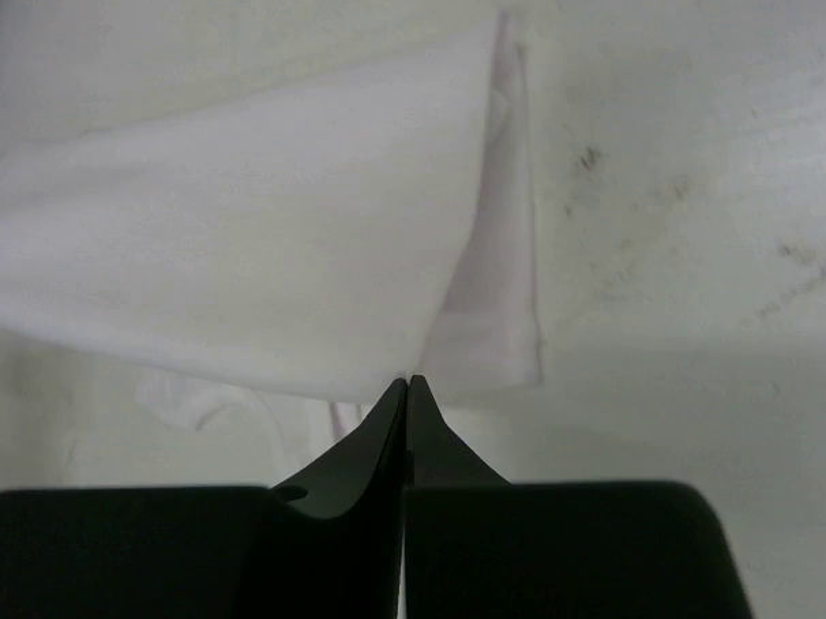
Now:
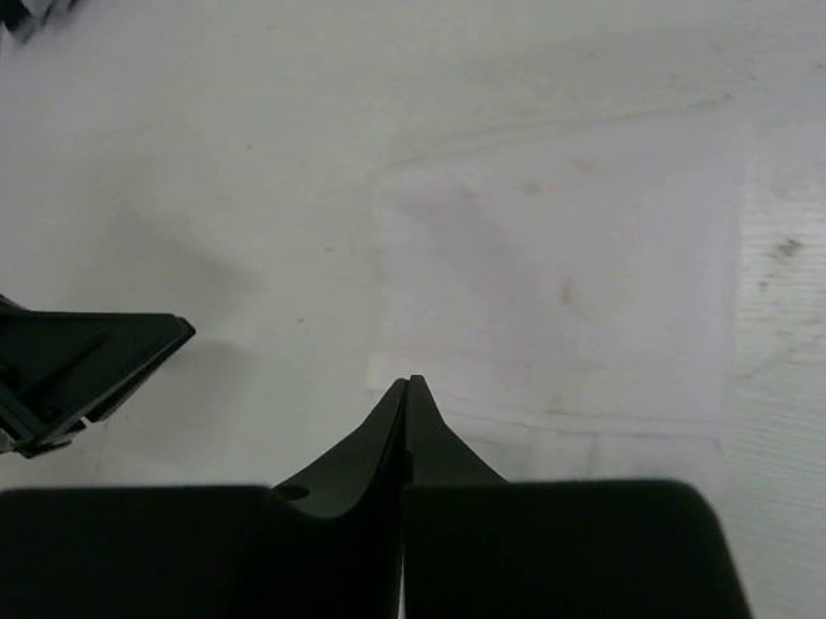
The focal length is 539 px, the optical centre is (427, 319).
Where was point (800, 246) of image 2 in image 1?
[599, 155]
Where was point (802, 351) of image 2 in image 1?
[618, 282]
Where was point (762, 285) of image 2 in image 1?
[568, 211]
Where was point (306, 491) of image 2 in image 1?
on the gripper
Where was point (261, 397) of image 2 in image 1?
[172, 410]
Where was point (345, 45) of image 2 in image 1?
[167, 34]
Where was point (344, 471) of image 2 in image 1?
on the gripper
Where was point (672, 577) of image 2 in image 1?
on the gripper
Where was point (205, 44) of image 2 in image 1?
[67, 65]
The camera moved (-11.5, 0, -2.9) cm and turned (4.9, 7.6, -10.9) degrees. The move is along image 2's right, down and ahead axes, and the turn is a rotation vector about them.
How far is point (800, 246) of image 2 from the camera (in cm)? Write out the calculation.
Same point in image 1: (599, 155)
Lens distortion: small
Without the rotation = (599, 155) rotated by (-4.9, -7.6, 10.9) degrees = (543, 235)
Shift in x = 543 - 800 = -257 px
Pixels from centre = 543 - 427 = 116 px
Depth = (focal length · move right - pixels from centre · move ahead) / shift = (539 · (-11.5) - 116 · (-2.9)) / (-257) = (-6198.5 - (-336.4)) / (-257) = -5862.1 / (-257) = 22.8 cm
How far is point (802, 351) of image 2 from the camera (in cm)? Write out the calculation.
Same point in image 1: (618, 282)
Lens distortion: small
Without the rotation = (618, 282) rotated by (-4.9, -7.6, 10.9) degrees = (540, 357)
Shift in x = 540 - 802 = -262 px
Pixels from centre = 540 - 427 = 113 px
Depth = (focal length · move right - pixels from centre · move ahead) / shift = (539 · (-11.5) - 113 · (-2.9)) / (-262) = (-6198.5 - (-327.7)) / (-262) = -5870.8 / (-262) = 22.4 cm
